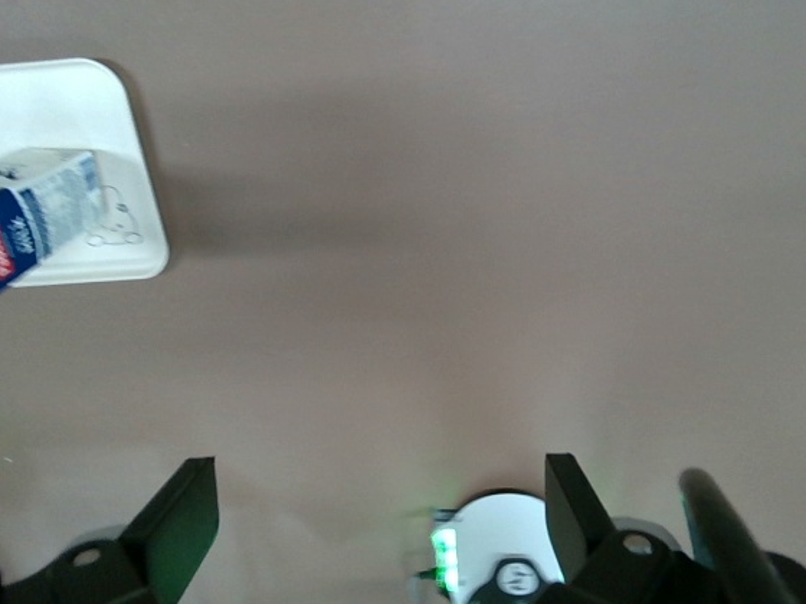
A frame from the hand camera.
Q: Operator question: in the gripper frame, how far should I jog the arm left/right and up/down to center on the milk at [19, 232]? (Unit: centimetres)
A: left by 30.2 centimetres, then up by 5.1 centimetres
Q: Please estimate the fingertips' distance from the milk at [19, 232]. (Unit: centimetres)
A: 41.7 centimetres
